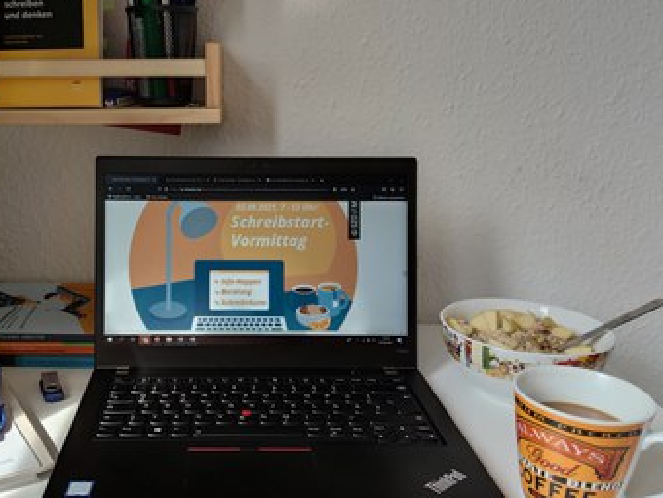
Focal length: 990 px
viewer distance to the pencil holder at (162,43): 98.7 centimetres.
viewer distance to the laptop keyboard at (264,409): 87.1 centimetres.
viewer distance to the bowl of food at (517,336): 92.3 centimetres.
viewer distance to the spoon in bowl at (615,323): 90.3 centimetres.
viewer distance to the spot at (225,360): 94.6 centimetres.
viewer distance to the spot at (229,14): 103.3 centimetres.
